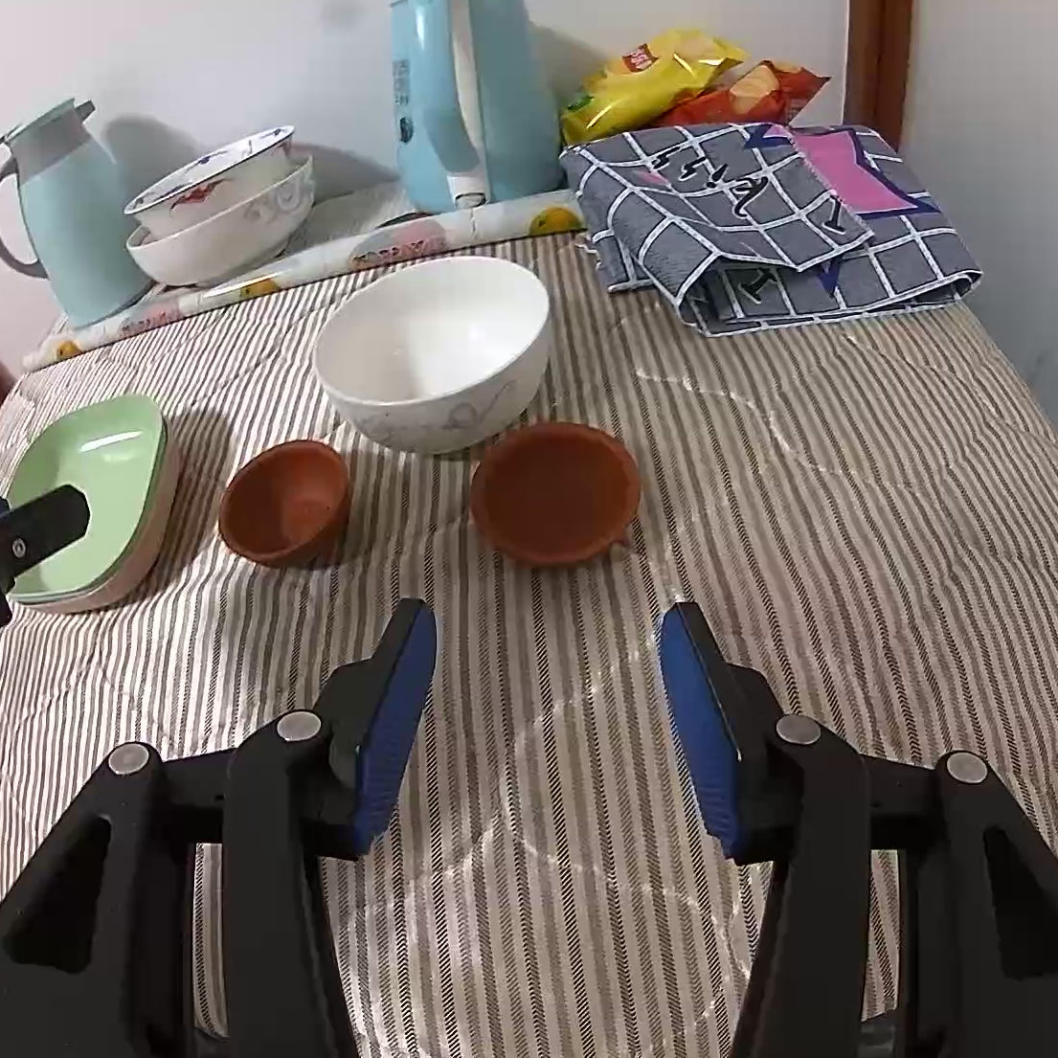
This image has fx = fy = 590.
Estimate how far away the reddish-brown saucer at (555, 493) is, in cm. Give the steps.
True size: about 7.0 cm
Edges: (471, 494), (639, 494)
Apparent size = 639 - 471 = 168 px
Distance = focal length * true size / apparent size = 590 * 7.0 / 168 = 24.6 cm
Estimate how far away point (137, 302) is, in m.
0.494
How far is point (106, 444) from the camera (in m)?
0.318
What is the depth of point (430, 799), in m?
0.196
